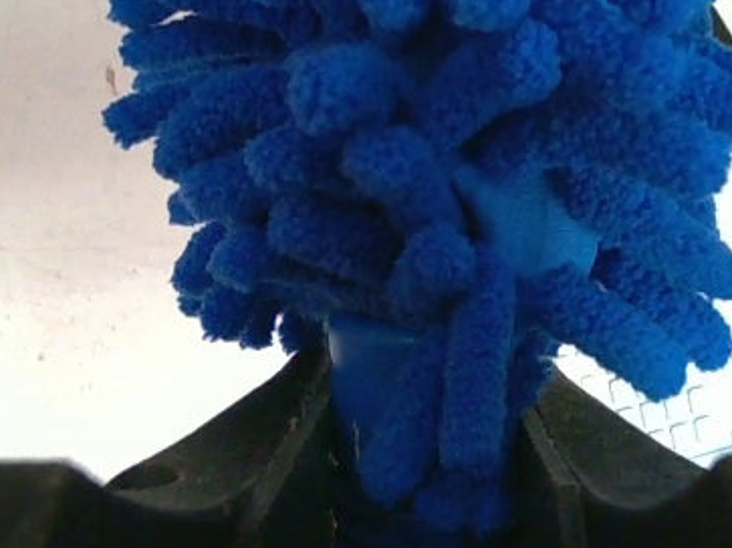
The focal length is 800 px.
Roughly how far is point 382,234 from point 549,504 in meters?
0.04

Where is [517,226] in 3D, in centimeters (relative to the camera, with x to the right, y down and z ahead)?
(1.7, -0.5, 9.0)

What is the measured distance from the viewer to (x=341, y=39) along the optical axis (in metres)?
0.09

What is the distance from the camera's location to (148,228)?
31.6cm

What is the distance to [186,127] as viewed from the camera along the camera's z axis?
0.322 feet

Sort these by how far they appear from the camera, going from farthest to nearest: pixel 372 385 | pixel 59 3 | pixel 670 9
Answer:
pixel 59 3, pixel 372 385, pixel 670 9

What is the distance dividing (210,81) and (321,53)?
2.0cm

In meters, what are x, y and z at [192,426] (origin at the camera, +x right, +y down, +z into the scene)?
(-0.068, 0.060, 0.325)

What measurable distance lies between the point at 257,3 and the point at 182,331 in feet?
0.79

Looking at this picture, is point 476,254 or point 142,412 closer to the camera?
point 476,254

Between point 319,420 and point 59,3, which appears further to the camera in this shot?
point 59,3

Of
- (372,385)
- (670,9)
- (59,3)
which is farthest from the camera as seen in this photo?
(59,3)

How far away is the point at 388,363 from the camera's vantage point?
0.322ft

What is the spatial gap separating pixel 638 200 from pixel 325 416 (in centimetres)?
4.6

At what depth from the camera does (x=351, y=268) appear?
3.63 inches

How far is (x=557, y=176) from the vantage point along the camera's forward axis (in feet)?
0.29

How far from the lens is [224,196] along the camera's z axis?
0.321 ft

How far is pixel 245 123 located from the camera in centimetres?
9.6

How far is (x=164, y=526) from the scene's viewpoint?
4.6 centimetres

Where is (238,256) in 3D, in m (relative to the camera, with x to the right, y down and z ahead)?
(-0.016, -0.002, 0.100)

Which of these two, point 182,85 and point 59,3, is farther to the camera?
point 59,3

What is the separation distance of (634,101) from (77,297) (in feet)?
0.91

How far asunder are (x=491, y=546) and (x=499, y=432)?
20mm
